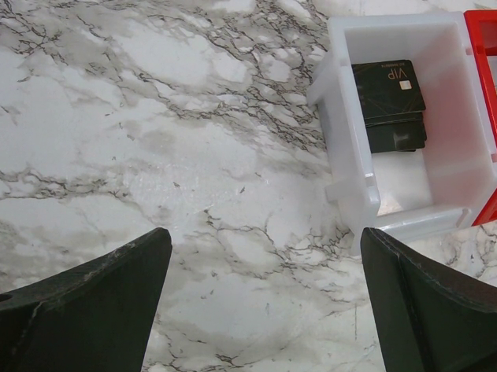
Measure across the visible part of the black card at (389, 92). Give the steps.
Physical size ≈ 5.9 cm
Edge pixels: (385, 61), (393, 122)
Size in pixels = sqrt((393 - 385)^2 + (122 - 61)^2) = 62 px
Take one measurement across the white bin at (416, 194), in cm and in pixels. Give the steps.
Physical size ≈ 13.0 cm
Edge pixels: (325, 140), (484, 102)
Size in pixels = sqrt((484 - 325)^2 + (140 - 102)^2) = 163 px
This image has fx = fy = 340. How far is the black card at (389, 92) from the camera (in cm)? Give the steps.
Distance from the camera = focal length * physical size / size in pixels = 340 * 5.9 / 62 = 32.4 cm
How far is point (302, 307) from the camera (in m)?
0.30
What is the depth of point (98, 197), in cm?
27.1
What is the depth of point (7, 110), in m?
0.26
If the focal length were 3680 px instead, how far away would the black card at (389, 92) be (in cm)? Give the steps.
Distance from the camera = focal length * physical size / size in pixels = 3680 * 5.9 / 62 = 350.2 cm
